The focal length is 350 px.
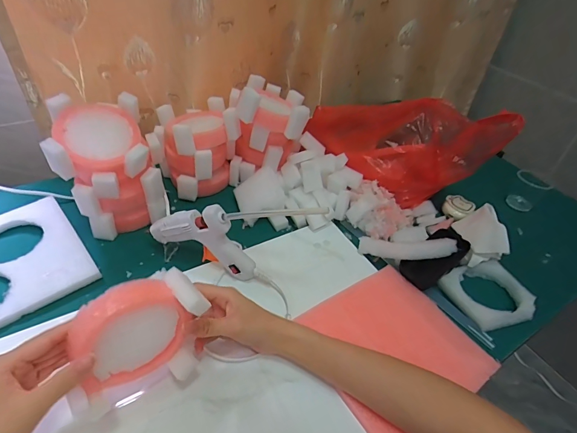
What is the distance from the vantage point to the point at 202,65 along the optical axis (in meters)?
0.60

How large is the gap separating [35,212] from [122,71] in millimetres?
267

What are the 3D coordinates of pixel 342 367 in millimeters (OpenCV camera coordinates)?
(54, 150, 354)

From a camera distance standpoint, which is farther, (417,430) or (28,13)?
(28,13)

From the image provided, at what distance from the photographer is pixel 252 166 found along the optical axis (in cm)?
60.7

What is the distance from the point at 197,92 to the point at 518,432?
63.4 cm

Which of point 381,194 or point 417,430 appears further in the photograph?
point 381,194

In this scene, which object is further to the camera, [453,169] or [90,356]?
[453,169]

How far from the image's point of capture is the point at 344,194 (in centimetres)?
56.1

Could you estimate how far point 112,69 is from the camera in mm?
577

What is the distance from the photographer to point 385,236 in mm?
538

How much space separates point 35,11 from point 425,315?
25.71 inches

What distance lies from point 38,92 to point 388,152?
0.56 meters

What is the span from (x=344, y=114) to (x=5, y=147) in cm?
62.2

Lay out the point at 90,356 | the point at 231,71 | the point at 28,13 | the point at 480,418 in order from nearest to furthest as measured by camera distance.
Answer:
1. the point at 90,356
2. the point at 480,418
3. the point at 28,13
4. the point at 231,71

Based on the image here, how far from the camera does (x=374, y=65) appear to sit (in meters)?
0.89

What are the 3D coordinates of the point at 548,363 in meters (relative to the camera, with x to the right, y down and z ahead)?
(0.884, 0.497, 1.203)

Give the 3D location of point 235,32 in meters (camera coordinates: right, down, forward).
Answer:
(-0.086, -0.301, 0.581)

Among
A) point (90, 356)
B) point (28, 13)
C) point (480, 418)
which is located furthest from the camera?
point (28, 13)

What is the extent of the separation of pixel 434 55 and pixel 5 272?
90.2cm

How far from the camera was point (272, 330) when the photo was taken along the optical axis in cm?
35.7

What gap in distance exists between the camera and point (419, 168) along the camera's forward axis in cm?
56.0

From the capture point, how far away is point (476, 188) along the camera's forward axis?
70.7 cm
